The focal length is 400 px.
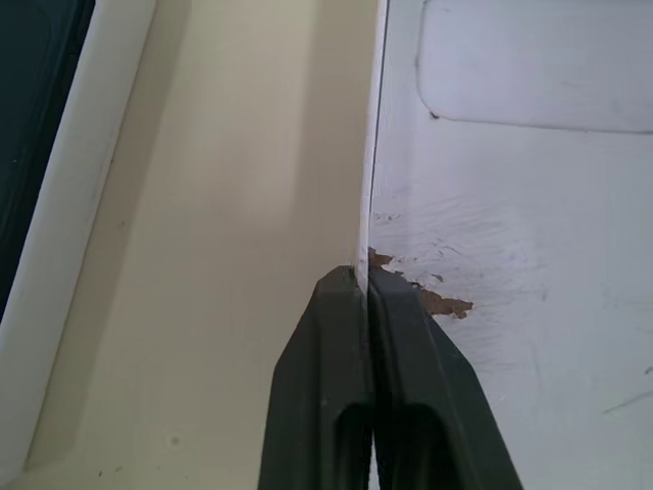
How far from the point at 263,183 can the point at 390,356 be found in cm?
7.7

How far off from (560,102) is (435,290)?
7.0cm

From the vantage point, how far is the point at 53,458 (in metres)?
0.110

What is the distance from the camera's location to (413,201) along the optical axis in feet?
0.379

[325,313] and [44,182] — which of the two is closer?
[325,313]

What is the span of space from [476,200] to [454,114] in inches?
1.07

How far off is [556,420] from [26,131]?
0.170 metres

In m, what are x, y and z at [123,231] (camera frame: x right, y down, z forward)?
(-0.059, -0.004, 0.121)

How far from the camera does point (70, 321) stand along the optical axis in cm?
11.7

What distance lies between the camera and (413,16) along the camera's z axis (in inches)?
4.93

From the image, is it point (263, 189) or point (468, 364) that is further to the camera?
point (263, 189)

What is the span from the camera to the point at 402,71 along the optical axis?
122 millimetres

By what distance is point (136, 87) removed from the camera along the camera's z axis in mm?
125

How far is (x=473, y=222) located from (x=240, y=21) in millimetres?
101

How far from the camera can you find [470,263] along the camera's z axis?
11.2 centimetres

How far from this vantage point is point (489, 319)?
4.29 inches

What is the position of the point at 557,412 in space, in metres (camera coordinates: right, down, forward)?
(0.062, 0.044, 0.105)

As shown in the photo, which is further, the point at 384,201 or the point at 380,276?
the point at 384,201

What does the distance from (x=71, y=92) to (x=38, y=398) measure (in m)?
0.087

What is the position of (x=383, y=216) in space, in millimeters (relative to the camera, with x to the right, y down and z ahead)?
(18, -8, 115)

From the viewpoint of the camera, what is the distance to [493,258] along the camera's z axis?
0.367 ft
